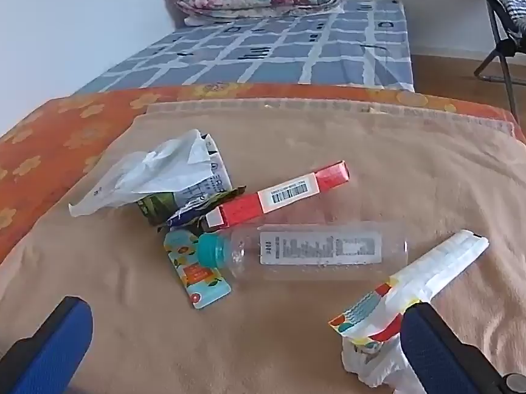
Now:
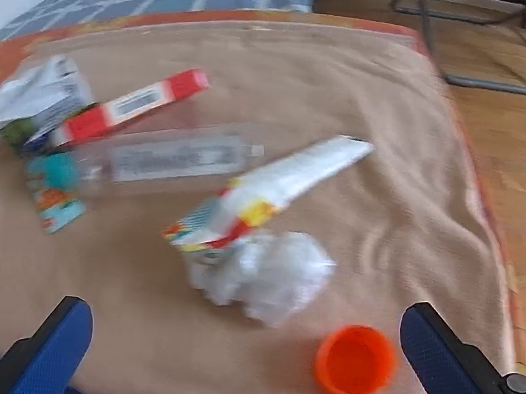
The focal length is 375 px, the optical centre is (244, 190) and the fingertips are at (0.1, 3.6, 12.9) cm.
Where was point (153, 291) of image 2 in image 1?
[305, 372]
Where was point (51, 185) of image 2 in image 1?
[197, 262]
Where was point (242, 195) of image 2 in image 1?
[400, 293]
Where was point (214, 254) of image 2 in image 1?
[374, 345]
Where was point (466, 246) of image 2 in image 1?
out of view
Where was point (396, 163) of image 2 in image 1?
[509, 257]
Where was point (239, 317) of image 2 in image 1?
out of view
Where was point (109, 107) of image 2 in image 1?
[263, 196]
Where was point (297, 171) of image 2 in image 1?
[439, 269]
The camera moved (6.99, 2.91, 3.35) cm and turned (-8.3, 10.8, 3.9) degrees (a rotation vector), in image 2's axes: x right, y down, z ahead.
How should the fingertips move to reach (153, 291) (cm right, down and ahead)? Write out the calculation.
In image 1: (305, 372)
Lens distortion: too large to triangulate
Depth by eye ≈ 25.8 cm
Right of the camera ≈ -6.5 cm
Down from the camera ≈ 7.2 cm
Offset = (right, down, depth) − fingertips = (-6.5, 7.2, 25.8) − (0.1, 3.6, 12.9) = (-6.6, 3.6, 12.9) cm
Would the fingertips close on that exact spot? no
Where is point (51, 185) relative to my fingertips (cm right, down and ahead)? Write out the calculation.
In image 1: (197, 262)
Lens distortion: too large to triangulate
Depth by eye ≈ 30.6 cm
Right of the camera ≈ -17.4 cm
Down from the camera ≈ -0.5 cm
Offset = (right, down, depth) − fingertips = (-17.4, -0.5, 30.6) − (0.1, 3.6, 12.9) = (-17.5, -4.1, 17.7) cm
Would the fingertips close on that exact spot? no
